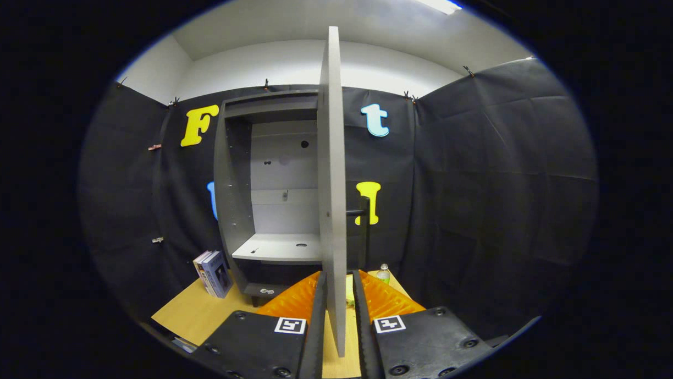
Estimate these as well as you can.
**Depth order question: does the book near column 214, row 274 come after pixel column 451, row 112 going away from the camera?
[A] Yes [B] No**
B

